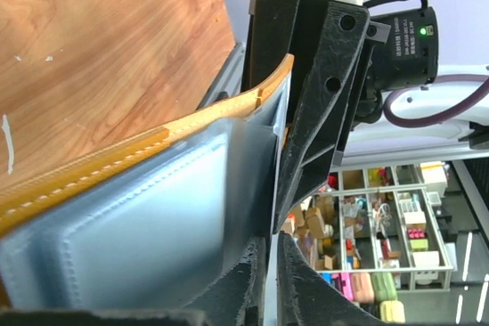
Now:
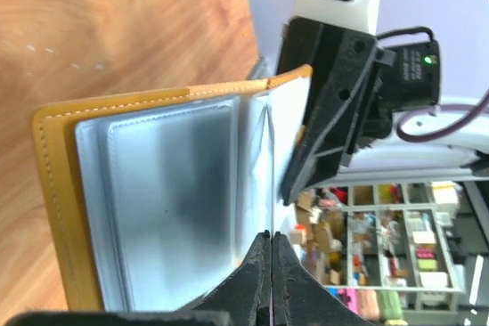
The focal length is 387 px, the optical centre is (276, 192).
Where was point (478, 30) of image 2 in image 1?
[459, 5]
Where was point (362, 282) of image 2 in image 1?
[355, 266]
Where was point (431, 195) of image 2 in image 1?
[420, 175]
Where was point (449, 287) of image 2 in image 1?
[441, 265]
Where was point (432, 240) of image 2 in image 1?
[423, 220]
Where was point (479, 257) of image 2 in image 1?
[470, 234]
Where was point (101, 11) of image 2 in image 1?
out of view
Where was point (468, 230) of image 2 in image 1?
[458, 208]
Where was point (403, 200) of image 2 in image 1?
[392, 182]
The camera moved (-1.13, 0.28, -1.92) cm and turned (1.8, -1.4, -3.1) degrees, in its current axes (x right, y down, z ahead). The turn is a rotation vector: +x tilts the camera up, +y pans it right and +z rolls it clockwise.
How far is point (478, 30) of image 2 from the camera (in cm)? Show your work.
Same point in image 1: (459, 5)
Lens distortion: small
Without the rotation = (459, 5) rotated by (-1.8, 1.4, 3.1) degrees = (478, 28)
Parallax in y = 28 - 30 = -2 px, too small to triangulate
Depth by eye: about 69.9 cm
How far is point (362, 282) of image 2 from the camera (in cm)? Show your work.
Same point in image 1: (355, 266)
Lens distortion: small
Without the rotation = (355, 266) rotated by (-1.8, 1.4, 3.1) degrees = (361, 284)
Parallax in y = 284 - 282 = 2 px, too small to triangulate
Depth by eye: about 469.8 cm
